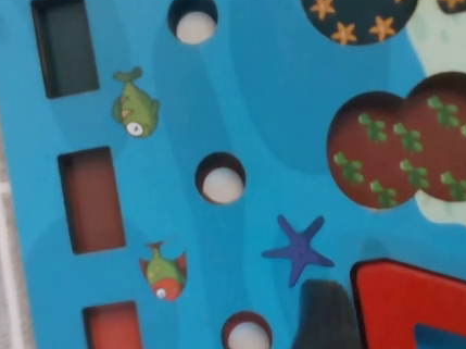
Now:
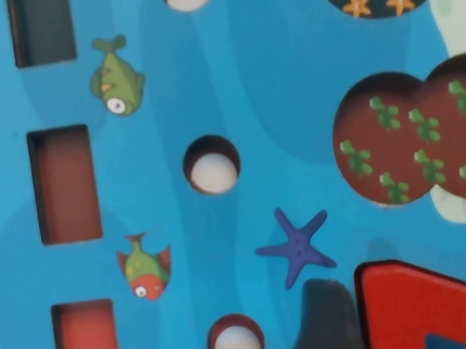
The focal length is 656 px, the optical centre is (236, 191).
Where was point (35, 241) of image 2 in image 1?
[66, 251]
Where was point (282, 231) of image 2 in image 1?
[285, 235]
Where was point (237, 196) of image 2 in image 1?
[244, 205]
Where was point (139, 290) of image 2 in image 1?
[159, 292]
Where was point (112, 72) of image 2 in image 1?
[130, 99]
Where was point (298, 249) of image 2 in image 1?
[299, 251]
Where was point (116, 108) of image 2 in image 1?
[135, 131]
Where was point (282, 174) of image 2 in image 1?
[283, 185]
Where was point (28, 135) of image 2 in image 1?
[59, 157]
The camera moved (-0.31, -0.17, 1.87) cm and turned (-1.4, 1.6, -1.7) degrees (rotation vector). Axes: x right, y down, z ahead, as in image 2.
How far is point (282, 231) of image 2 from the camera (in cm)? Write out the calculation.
Same point in image 1: (285, 235)
Lens distortion: small
With the camera's turn undone = (285, 235) rotated by (1.4, -1.6, 1.7) degrees = (265, 220)
Shift in x = 265 − 282 = -17 px
Pixels from centre = 265 − 236 = 29 px
Depth = (focal length × move right − pixels from centre × move ahead) ÷ shift = (656 × (-0.31) − 29 × 1.87) ÷ (-17) = (-203.36 − 54.23) ÷ (-17) = -257.59 ÷ (-17) = 15.2 cm
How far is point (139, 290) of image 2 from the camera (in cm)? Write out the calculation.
Same point in image 1: (159, 292)
Lens distortion: small
With the camera's turn undone = (159, 292) rotated by (1.4, -1.6, 1.7) degrees = (138, 273)
Shift in y = 273 − 290 = -17 px
Pixels from centre = 273 − 191 = 82 px
Depth = (focal length × move down − pixels from centre × move ahead) ÷ shift = (656 × (-0.17) − 82 × 1.87) ÷ (-17) = (-111.52 − 153.34) ÷ (-17) = -264.86 ÷ (-17) = 15.6 cm
